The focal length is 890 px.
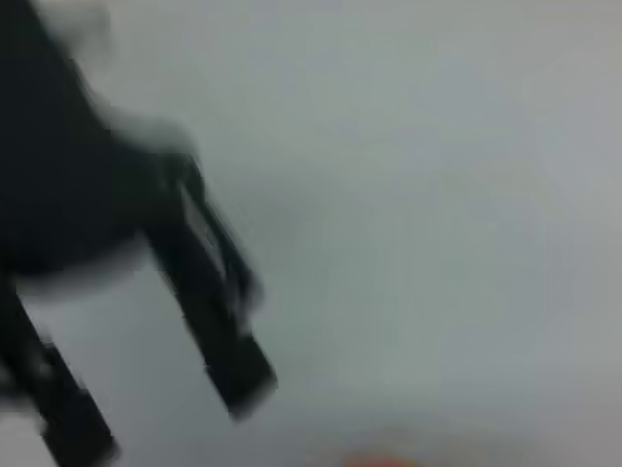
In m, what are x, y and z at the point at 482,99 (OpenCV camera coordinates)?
(0.094, -0.073, 0.501)

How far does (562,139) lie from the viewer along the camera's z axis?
1.584 ft

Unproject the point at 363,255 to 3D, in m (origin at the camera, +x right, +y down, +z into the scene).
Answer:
(0.026, 0.011, 0.442)

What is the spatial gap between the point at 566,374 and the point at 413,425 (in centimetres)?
7.3

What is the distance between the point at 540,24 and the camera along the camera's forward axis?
53.9cm

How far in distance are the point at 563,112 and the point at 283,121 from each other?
150 mm

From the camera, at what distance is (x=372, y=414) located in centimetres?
38.6

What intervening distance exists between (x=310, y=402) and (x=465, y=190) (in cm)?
14.4

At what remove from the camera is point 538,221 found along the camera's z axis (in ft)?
1.480

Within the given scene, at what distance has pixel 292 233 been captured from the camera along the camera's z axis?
0.450 meters

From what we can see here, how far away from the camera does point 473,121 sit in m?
0.492

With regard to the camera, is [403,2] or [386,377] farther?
[403,2]

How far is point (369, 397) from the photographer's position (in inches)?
15.42

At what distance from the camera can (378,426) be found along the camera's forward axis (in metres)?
0.382

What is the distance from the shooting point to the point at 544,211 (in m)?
0.455

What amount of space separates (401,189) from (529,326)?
3.86 inches

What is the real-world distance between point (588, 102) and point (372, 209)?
13.8 cm

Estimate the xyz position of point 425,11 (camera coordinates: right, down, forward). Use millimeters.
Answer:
(68, -132, 546)

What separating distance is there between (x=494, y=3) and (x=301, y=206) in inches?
7.48
